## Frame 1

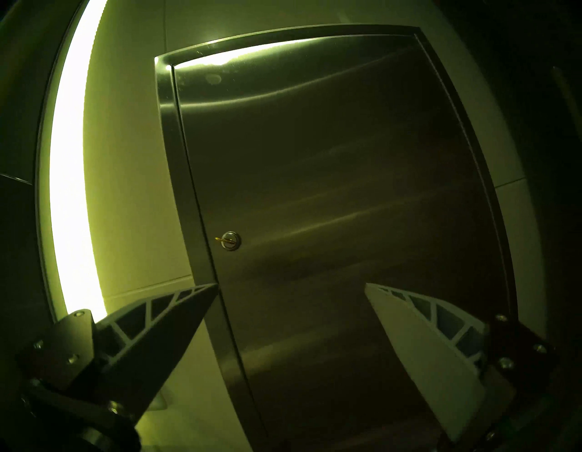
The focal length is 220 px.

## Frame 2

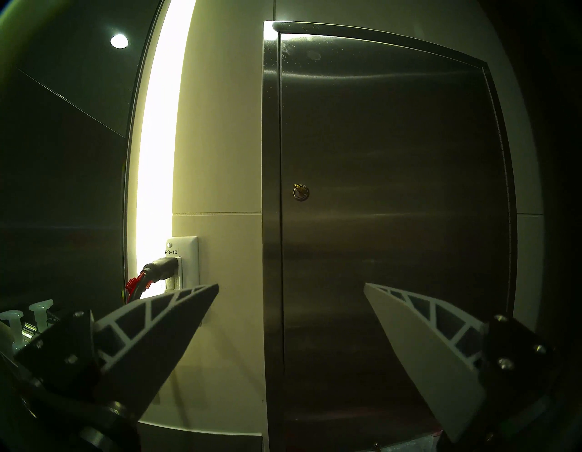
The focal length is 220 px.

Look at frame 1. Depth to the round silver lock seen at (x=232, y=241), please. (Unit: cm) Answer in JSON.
{"answer_cm": 24.6}
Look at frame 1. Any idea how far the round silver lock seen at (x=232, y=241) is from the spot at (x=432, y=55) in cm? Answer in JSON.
{"answer_cm": 41.5}
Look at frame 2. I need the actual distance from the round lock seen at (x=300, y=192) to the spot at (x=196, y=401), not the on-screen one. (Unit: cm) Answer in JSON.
{"answer_cm": 34.2}
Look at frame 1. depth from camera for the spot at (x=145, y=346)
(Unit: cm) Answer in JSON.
{"answer_cm": 6.4}
